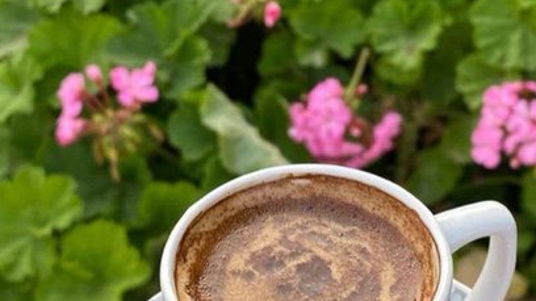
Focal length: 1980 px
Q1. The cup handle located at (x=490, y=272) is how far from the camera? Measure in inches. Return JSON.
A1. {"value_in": 18.0}

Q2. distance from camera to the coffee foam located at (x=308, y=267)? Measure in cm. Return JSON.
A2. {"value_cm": 44.0}

